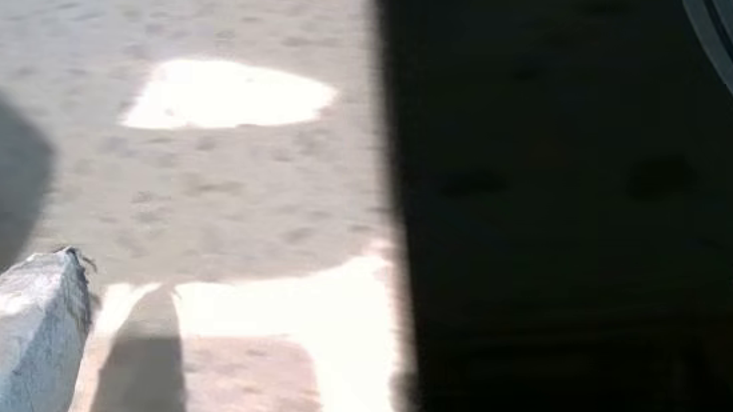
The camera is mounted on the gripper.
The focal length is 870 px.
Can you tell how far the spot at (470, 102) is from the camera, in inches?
7.0 inches.
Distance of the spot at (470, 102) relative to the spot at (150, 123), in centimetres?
6.5 centimetres.
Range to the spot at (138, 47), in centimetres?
19.1 centimetres.
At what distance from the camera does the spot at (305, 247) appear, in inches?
6.4 inches.
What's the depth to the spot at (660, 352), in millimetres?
147 millimetres.
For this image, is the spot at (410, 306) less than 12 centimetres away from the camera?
No.
